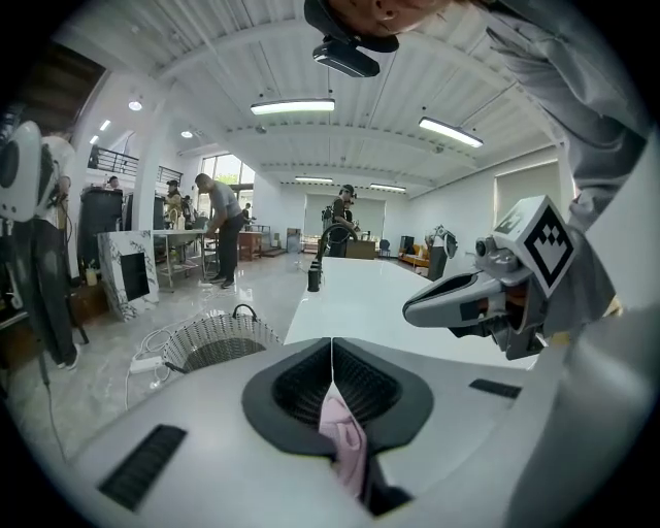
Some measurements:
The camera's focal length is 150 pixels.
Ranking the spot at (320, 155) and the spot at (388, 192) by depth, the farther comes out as the spot at (388, 192).
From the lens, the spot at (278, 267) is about three hundred thirty-eight centimetres away.
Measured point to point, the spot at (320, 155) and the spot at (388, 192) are two hundred seventy-seven centimetres apart.
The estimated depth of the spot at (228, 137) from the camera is two hundred thirty-three centimetres.
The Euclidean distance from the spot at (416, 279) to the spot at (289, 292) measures one hundred sixty centimetres.
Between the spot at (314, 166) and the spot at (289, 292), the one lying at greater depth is the spot at (314, 166).
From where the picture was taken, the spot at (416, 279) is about ninety-two centimetres away.
